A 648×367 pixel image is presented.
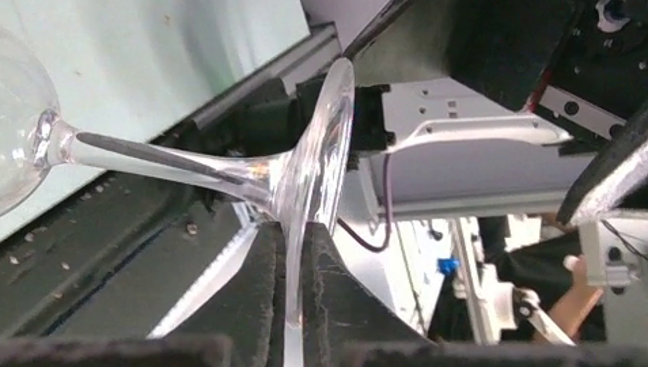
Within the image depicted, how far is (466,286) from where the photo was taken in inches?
56.16

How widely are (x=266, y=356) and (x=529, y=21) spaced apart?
0.209 meters

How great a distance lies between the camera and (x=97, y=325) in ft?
1.299

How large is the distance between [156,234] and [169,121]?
0.098 meters

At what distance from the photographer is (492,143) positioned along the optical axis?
816 millimetres

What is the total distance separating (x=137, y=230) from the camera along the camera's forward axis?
442mm

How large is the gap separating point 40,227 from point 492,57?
29.2cm

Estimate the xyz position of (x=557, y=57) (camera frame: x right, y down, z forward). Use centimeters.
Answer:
(9.5, -5.1, 23.8)

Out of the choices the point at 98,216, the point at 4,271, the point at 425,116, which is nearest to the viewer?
the point at 4,271

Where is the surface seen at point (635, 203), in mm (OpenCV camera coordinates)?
(99, 6, 188)

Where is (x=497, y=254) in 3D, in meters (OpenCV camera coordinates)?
(0.457, 0.187, 1.561)

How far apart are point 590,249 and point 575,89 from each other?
85.1 centimetres

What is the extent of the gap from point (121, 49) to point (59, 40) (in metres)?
0.060

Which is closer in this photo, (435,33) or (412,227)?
(435,33)

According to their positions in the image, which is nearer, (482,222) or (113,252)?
(113,252)

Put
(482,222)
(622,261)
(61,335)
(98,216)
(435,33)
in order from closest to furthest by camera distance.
(435,33) < (61,335) < (98,216) < (622,261) < (482,222)

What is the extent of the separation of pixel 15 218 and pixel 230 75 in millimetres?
284

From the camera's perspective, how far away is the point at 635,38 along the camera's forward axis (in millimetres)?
220

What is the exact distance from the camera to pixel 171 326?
0.467 m

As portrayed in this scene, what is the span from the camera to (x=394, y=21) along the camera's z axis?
8.20 inches

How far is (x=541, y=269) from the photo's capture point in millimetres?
1539

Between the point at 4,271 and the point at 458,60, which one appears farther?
the point at 4,271

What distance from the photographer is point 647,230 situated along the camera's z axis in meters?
0.979
